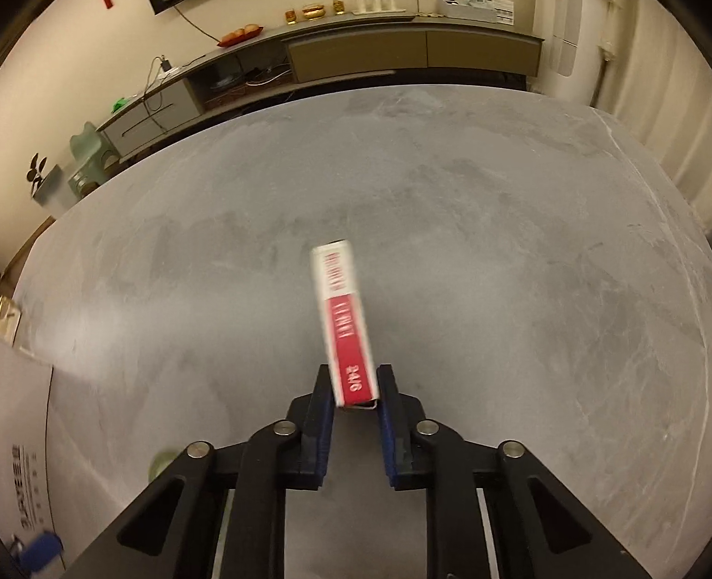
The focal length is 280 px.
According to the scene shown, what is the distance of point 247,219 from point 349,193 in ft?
0.27

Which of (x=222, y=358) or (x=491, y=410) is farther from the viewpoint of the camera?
(x=222, y=358)

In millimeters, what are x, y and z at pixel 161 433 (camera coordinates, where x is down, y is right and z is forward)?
(91, -126, 134)

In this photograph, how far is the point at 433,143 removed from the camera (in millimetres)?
221

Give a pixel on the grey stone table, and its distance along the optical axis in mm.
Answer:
(493, 264), 158 mm

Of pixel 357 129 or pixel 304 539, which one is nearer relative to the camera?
pixel 304 539

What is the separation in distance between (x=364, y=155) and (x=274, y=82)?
4.004ft

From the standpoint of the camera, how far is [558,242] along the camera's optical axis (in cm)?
15.9

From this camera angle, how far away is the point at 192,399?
0.470ft

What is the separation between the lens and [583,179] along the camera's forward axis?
0.608ft

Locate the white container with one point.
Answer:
[12, 430]

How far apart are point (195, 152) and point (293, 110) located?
5.24 inches

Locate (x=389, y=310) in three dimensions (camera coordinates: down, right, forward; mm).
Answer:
(11, 18, 154)

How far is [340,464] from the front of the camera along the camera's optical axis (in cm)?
11.9

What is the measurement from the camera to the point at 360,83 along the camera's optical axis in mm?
1093

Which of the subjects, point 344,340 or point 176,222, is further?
point 176,222

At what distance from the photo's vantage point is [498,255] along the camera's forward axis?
0.526ft

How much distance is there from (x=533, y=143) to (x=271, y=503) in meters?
0.32

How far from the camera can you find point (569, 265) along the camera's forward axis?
0.15 meters
